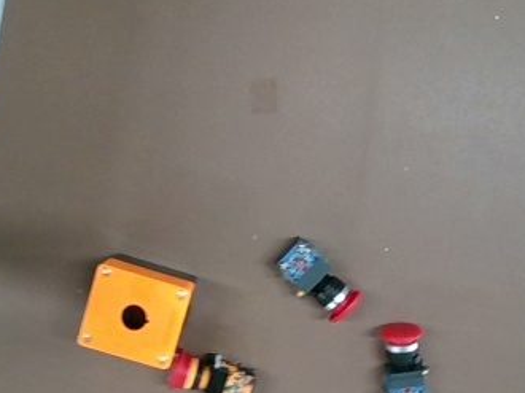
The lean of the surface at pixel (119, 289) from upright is 88 degrees.
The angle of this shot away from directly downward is 3 degrees.
